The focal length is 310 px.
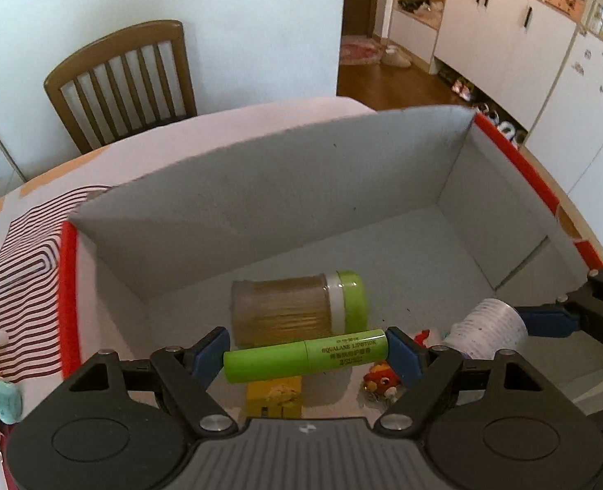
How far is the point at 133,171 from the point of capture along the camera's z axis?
11.63 inches

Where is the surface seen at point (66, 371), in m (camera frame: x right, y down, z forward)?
(-0.094, 0.049, 0.088)

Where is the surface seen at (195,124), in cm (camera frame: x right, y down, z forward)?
(-12.9, -14.7, 33.9)

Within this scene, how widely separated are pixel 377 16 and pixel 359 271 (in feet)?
9.507

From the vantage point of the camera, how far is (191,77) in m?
0.861

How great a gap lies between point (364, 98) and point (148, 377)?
1980 millimetres

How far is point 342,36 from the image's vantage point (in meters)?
2.288

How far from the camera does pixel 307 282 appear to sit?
0.594 feet

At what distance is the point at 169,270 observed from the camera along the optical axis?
19.9 centimetres

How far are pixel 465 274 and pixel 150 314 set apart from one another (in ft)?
0.830

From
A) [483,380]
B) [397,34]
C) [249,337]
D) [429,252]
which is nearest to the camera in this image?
[483,380]

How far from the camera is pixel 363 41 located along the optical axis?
2261 mm

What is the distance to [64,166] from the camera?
1.023 feet

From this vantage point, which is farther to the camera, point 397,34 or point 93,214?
point 397,34

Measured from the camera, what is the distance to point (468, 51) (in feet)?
5.004

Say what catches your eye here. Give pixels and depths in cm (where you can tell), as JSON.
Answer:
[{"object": "green lipstick tube", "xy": [306, 355], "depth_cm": 13.1}, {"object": "open cardboard box", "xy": [269, 198], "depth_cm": 18.9}, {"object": "striped red-and-white cloth", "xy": [26, 272]}, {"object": "green lid", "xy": [354, 302], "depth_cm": 17.4}, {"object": "small red toy", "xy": [382, 381], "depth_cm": 17.6}, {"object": "wooden chair", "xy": [133, 44], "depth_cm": 65.4}]

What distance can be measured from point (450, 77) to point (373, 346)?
2447 millimetres
